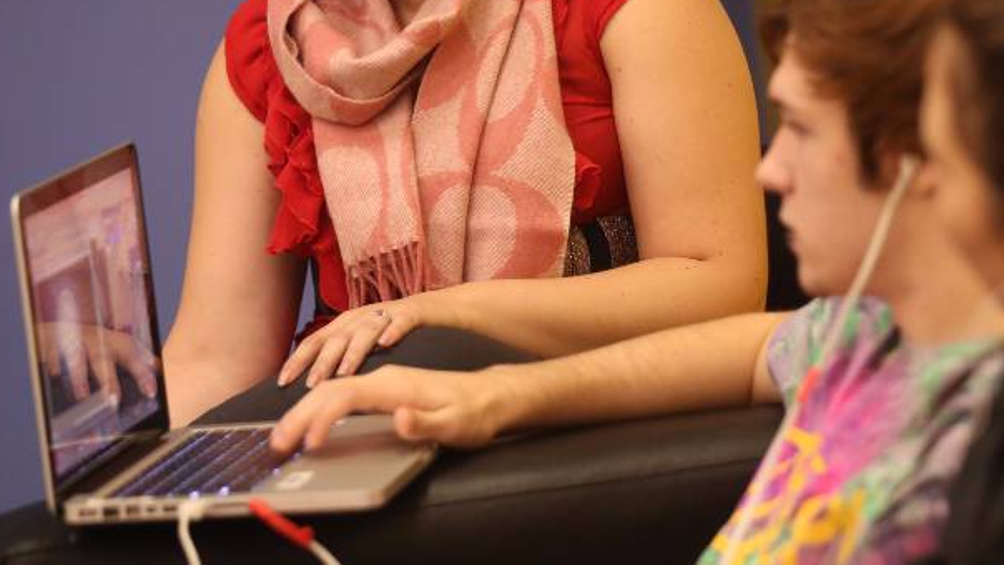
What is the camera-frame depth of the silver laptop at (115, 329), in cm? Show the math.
Edges: (35, 185), (360, 512)
Actual size across the line of sight ≈ 33.4 cm
Size in the image = √((360 − 35)² + (512 − 185)²) = 461 px
Focal length ≈ 4070 px
Distance = focal length × actual size / size in the image = 4070 × 33.4 / 461 = 294.9 cm
